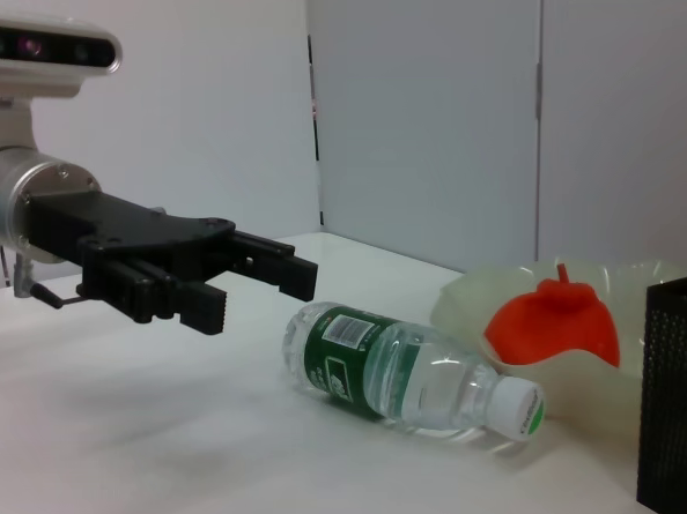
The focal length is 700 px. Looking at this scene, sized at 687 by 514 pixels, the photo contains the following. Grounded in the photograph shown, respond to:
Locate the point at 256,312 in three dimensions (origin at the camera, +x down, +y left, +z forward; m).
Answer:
(0.052, 0.082, 0.660)

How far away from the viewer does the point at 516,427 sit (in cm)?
36.5

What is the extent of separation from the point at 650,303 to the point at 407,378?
0.467ft

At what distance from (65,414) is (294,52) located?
58.9 centimetres

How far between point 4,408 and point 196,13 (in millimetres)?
538

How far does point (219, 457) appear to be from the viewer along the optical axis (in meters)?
0.406

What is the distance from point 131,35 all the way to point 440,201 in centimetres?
40.6

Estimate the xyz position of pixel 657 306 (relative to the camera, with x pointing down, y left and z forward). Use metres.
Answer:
(0.022, -0.137, 0.306)

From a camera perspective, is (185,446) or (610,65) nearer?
(185,446)

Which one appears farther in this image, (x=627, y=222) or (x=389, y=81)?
(x=389, y=81)

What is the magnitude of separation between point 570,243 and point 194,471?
1.237ft

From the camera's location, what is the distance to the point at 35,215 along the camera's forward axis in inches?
14.07

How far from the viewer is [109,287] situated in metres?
0.308

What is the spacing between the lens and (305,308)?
1.565ft

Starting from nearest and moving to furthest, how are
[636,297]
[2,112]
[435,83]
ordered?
1. [2,112]
2. [636,297]
3. [435,83]

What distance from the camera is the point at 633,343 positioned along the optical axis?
509 millimetres

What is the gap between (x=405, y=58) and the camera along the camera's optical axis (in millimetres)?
756

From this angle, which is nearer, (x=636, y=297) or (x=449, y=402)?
(x=449, y=402)

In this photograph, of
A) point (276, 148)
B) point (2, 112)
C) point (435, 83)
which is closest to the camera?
point (2, 112)

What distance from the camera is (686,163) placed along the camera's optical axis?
50.4 cm

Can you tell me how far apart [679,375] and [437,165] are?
465 mm

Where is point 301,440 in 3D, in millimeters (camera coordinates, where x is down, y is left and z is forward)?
(110, 25, 418)

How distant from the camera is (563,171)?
59.9 centimetres
